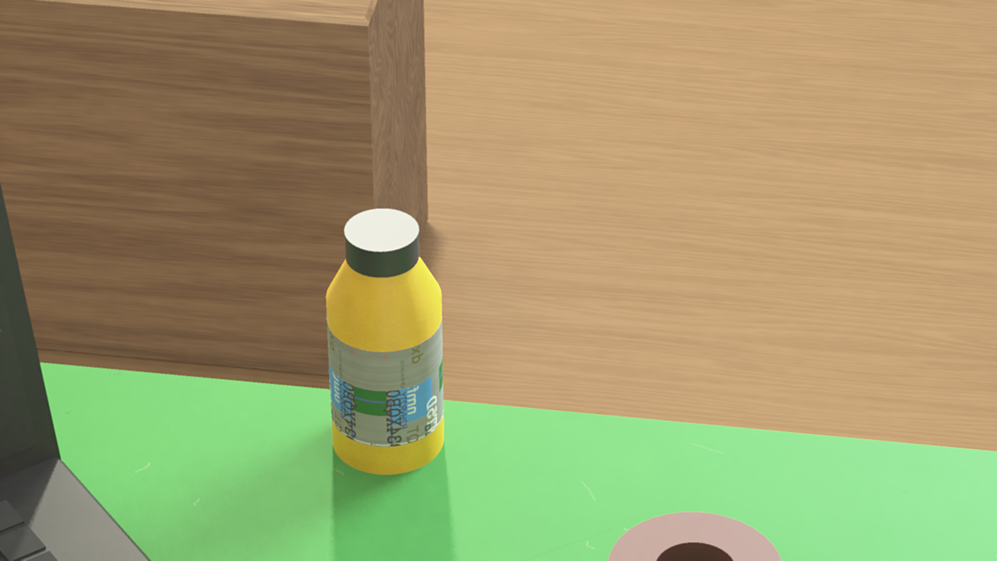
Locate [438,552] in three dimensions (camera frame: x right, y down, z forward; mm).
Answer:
(-24, 110, 1237)

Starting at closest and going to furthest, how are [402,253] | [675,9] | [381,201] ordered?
[402,253]
[381,201]
[675,9]

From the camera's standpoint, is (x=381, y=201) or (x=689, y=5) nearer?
(x=381, y=201)

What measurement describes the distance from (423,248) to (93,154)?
401 millimetres

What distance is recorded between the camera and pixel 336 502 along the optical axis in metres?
1.262

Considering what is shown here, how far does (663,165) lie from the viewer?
3075 mm

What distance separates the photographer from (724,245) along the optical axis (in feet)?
9.717

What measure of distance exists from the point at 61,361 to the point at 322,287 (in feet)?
0.877

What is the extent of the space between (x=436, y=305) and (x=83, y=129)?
1.474 meters

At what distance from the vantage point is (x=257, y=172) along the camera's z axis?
2671mm

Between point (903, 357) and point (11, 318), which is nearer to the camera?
point (11, 318)

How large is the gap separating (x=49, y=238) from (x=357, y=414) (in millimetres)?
1530

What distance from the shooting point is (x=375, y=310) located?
123.1 centimetres

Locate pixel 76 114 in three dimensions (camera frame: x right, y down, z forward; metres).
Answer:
(-0.367, -0.144, 2.664)

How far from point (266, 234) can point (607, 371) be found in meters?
0.342

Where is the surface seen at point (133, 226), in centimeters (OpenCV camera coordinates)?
(-32.5, -4.8, 272.6)

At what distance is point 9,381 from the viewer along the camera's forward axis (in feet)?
4.084

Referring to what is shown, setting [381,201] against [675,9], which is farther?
[675,9]

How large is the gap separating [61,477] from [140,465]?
39mm

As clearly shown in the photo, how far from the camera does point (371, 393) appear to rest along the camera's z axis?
1252 millimetres

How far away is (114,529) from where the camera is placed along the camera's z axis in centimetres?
123.0

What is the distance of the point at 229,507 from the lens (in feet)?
4.132

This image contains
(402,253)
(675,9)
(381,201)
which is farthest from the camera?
(675,9)
